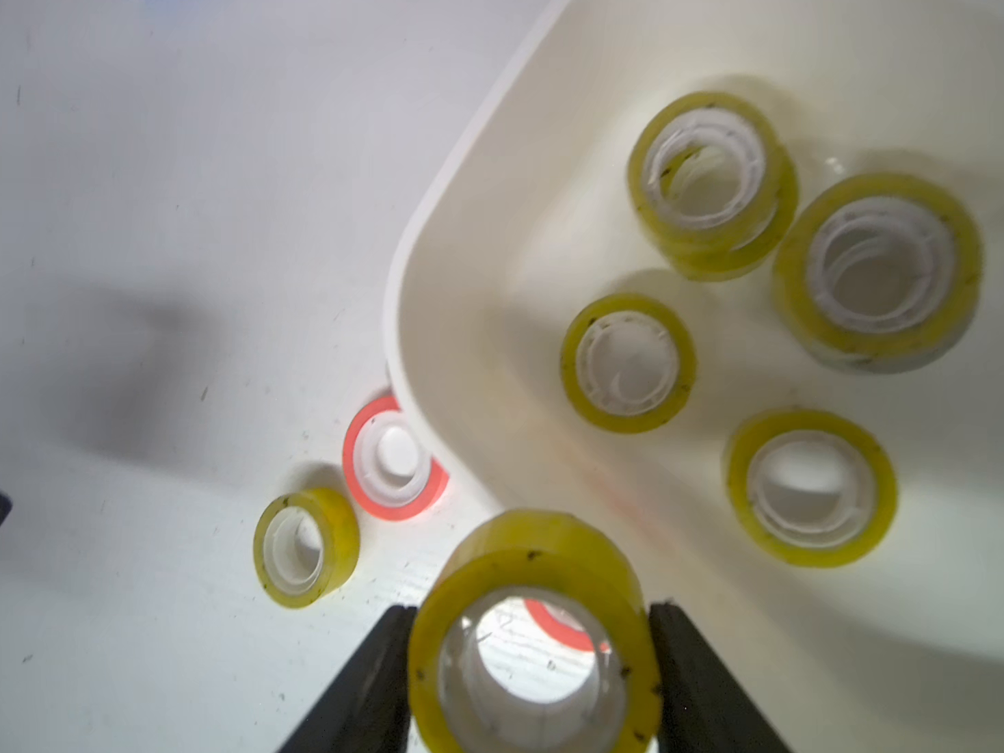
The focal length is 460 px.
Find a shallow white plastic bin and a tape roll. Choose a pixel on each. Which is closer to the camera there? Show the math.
Shallow white plastic bin: at (985, 652), depth ≈ 14.8 cm
Tape roll: at (538, 555), depth ≈ 7.8 cm
Depths: 7.8 < 14.8
Closer: tape roll
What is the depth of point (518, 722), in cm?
8.5
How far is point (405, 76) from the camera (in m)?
0.22
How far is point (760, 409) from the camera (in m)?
0.17
